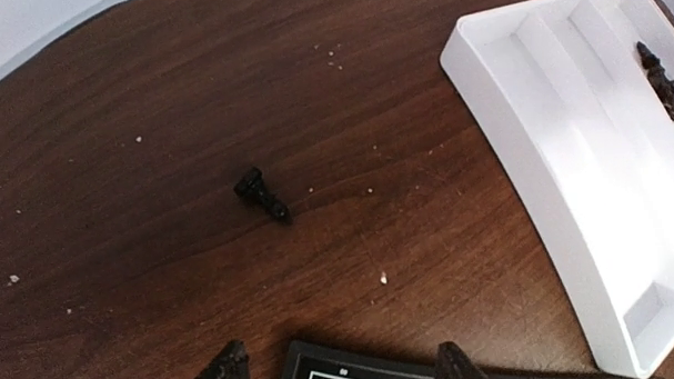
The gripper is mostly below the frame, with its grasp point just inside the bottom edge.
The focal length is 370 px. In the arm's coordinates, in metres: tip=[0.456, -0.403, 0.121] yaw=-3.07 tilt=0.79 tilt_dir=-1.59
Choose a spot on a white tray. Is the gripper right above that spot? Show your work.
White tray: at (546, 72)
Spot straight below the gripper: (324, 330)
Offset right in the image ≈ 0.173 m
Offset up in the image ≈ 0.179 m
Image right, in the arm's axes = (cos(yaw), sin(yaw)) = (cos(-3.07), sin(-3.07)) = (-0.997, -0.072)
Image up, in the arm's axes = (-sin(yaw), cos(yaw)) = (0.072, -0.997)
Move = offset right · image right + offset up · image up = 0.173 · (-0.997, -0.072) + 0.179 · (0.072, -0.997) = (-0.160, -0.191) m
New position = tip + move = (0.456, -0.403) + (-0.160, -0.191) = (0.296, -0.594) m
Length of the move = √((-0.160)² + (-0.191)²) = 0.249 m
Lined up (within 0.02 m)? 0.249 ≥ 0.02, so no
